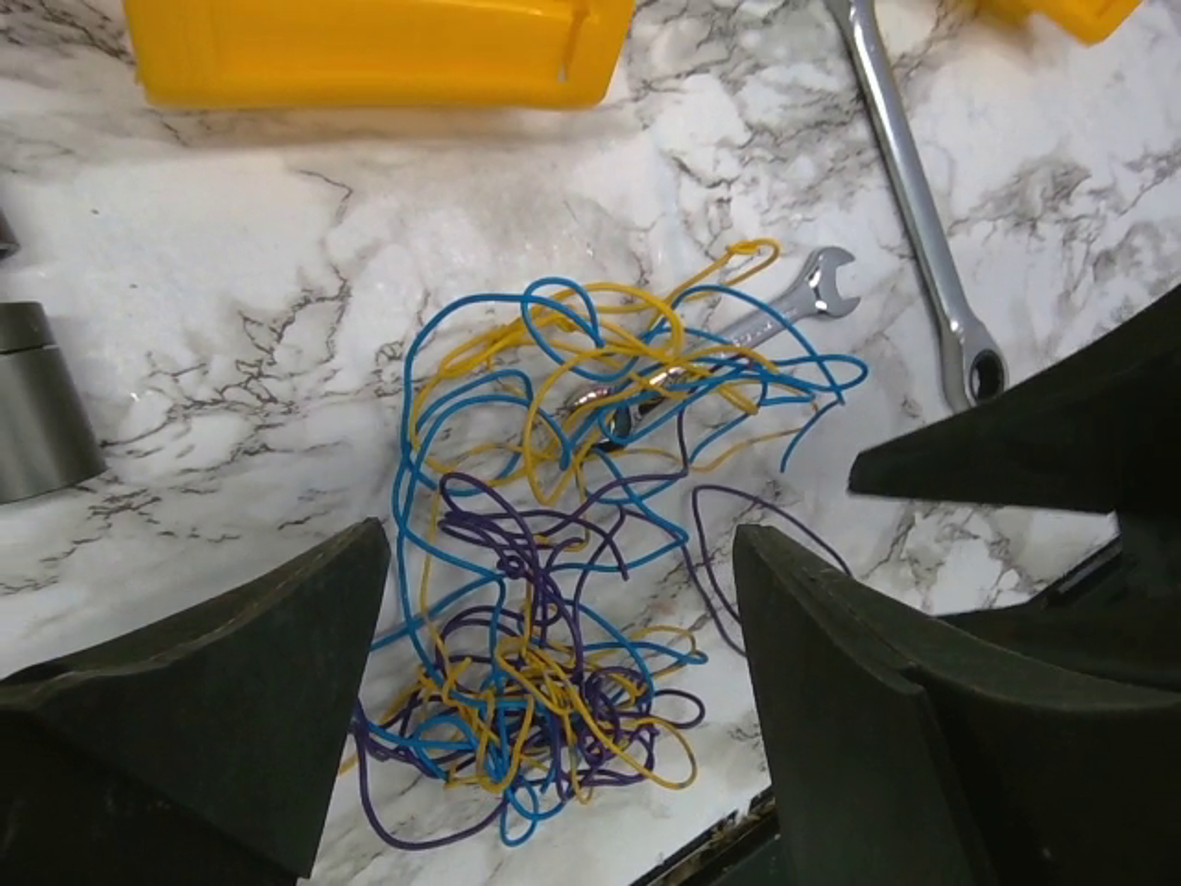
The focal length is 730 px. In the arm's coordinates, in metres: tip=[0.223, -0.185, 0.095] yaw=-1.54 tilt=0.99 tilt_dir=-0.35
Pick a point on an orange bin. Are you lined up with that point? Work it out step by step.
Orange bin: at (207, 54)
Spot straight below the gripper: (442, 517)
Error right in the image ≈ -0.065 m
Error up in the image ≈ 0.106 m
Image right, in the arm's axes = (cos(yaw), sin(yaw)) = (cos(-1.54), sin(-1.54)) = (0.031, -1.000)
Image up, in the arm's axes = (-sin(yaw), cos(yaw)) = (1.000, 0.031)
Move = error right × image right + error up × image up = -0.065 × (0.031, -1.000) + 0.106 × (1.000, 0.031) = (0.104, 0.068) m
New position = tip + move = (0.223, -0.185) + (0.104, 0.068) = (0.327, -0.117) m
Length of the move = √(0.104² + 0.068²) = 0.124 m
Lined up (within 0.02 m)? 0.124 ≥ 0.02, so no
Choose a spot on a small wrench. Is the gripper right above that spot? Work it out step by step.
Small wrench: at (814, 296)
Spot straight below the gripper: (442, 517)
Error right in the image ≈ 0.153 m
Error up in the image ≈ 0.083 m
Image right, in the arm's axes = (cos(yaw), sin(yaw)) = (cos(-1.54), sin(-1.54)) = (0.031, -1.000)
Image up, in the arm's axes = (-sin(yaw), cos(yaw)) = (1.000, 0.031)
Move = error right × image right + error up × image up = 0.153 × (0.031, -1.000) + 0.083 × (1.000, 0.031) = (0.088, -0.150) m
New position = tip + move = (0.223, -0.185) + (0.088, -0.150) = (0.311, -0.335) m
Length of the move = √(0.088² + (-0.150)²) = 0.174 m
Lined up (within 0.02 m)? 0.174 ≥ 0.02, so no
